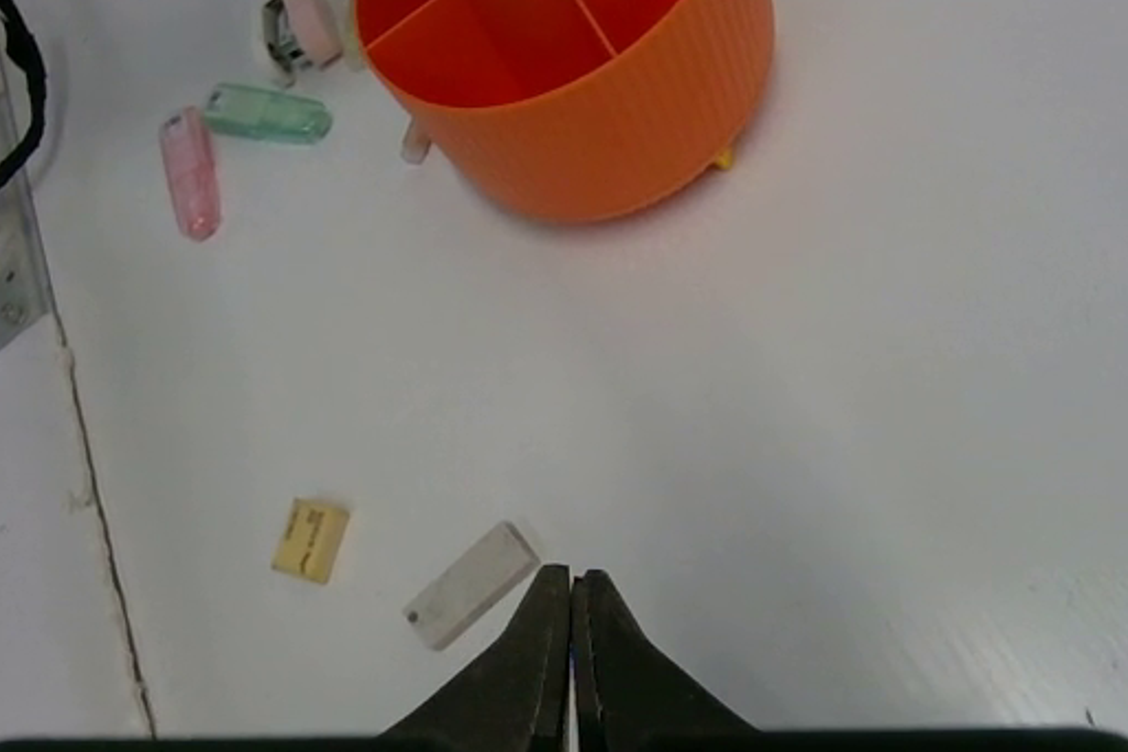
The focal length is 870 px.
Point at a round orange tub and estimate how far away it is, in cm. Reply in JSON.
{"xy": [542, 42], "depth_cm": 30.1}
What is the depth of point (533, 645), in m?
0.11
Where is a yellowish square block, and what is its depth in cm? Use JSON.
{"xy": [308, 548], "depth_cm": 36.2}
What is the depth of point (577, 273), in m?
0.37
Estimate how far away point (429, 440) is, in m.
0.37
